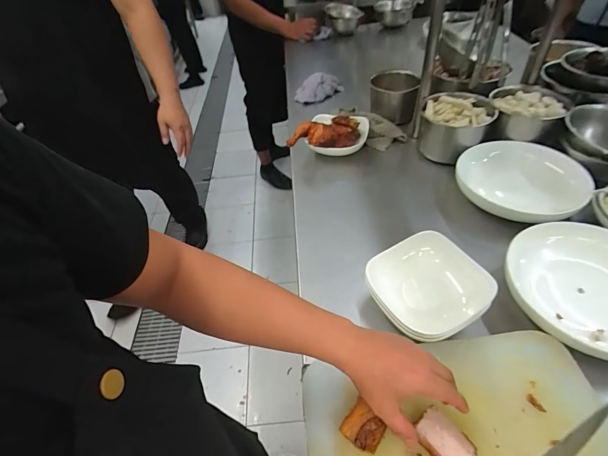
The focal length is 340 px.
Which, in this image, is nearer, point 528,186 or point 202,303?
point 202,303

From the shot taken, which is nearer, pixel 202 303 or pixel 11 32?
pixel 202 303

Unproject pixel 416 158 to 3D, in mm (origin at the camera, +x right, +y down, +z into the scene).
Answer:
(273, -170, 835)

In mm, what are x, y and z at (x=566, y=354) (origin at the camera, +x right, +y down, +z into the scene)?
(336, 161, 438)

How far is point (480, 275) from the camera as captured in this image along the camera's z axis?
1.594 ft

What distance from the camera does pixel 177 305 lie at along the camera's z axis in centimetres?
35.7

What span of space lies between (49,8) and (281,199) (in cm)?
120.6

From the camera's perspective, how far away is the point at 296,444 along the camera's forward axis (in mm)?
1131

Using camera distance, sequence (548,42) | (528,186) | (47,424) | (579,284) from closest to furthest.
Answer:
(47,424), (579,284), (528,186), (548,42)

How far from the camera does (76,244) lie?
0.220 meters

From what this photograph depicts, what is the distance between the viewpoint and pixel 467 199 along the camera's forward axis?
672 millimetres

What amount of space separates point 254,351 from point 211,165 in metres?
1.331

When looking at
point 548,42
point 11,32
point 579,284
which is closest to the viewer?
point 579,284

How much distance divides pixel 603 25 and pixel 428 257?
70.48 inches

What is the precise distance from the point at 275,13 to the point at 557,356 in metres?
1.457

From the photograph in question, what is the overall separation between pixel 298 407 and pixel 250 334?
100.2cm

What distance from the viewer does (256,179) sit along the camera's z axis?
2014 millimetres

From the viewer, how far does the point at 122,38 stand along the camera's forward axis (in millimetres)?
971

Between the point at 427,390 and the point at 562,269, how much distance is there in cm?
36.3

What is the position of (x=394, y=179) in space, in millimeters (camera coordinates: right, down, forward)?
(208, -111, 790)

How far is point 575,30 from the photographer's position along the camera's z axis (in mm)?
1650

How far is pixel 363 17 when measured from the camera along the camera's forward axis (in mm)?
1522

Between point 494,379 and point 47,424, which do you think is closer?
point 47,424
